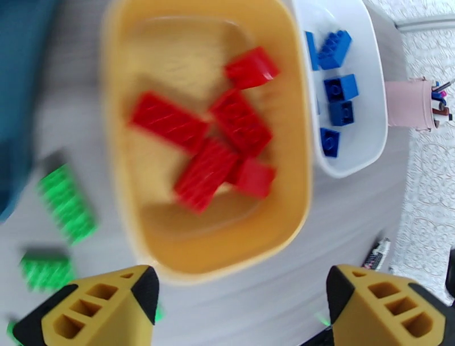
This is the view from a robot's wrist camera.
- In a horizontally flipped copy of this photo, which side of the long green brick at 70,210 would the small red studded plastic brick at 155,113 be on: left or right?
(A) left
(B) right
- A
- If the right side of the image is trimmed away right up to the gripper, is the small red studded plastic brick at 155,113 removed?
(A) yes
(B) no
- B
